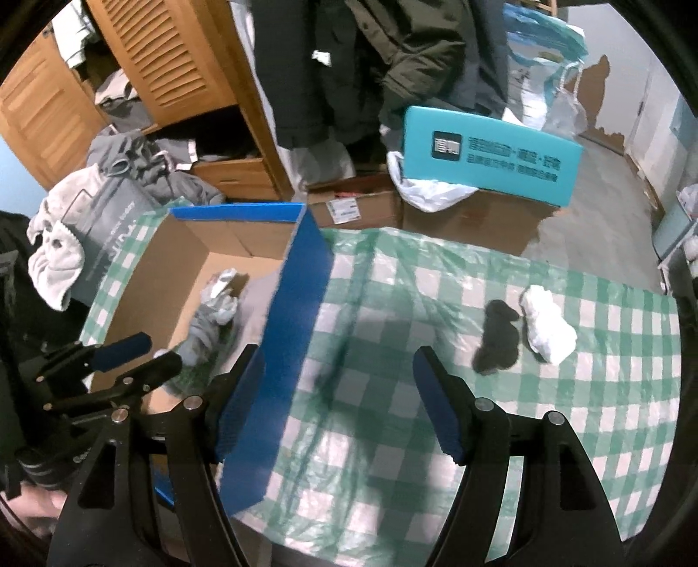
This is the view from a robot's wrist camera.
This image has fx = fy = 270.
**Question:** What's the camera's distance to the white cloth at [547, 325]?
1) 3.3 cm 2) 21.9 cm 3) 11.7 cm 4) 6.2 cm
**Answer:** 2

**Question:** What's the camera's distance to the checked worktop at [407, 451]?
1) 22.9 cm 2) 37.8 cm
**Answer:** 1

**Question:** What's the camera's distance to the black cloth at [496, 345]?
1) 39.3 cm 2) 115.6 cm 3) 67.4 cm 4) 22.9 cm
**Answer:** 4

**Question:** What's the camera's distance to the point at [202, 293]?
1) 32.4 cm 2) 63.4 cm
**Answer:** 1

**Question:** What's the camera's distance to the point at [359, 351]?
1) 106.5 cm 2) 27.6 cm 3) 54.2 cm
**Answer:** 2

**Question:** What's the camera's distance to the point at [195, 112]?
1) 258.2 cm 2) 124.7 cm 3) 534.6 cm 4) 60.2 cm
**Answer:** 4

